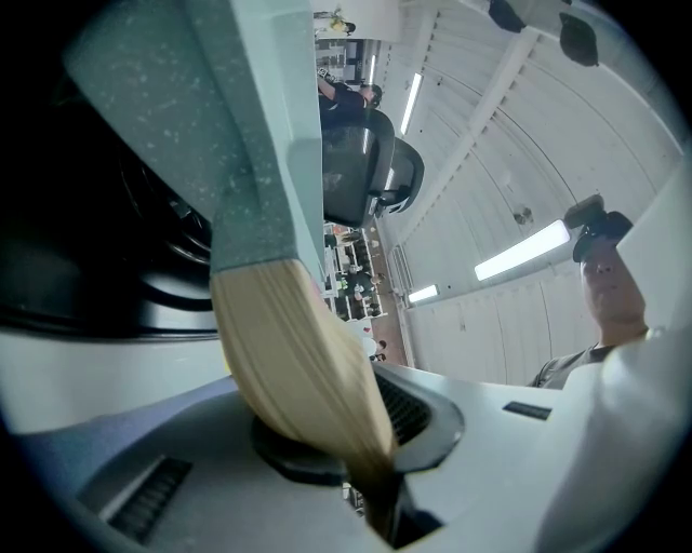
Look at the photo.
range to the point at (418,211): 10.2 ft.
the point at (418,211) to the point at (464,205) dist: 3.7 ft.
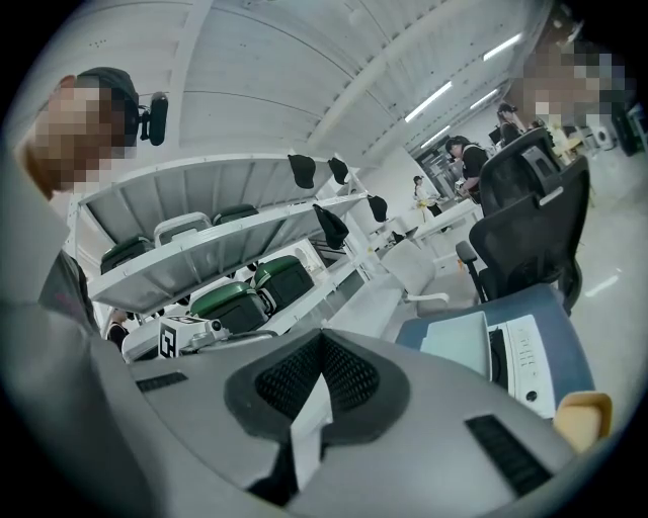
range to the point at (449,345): 1.0 ft.
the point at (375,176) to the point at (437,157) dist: 8.1 ft.
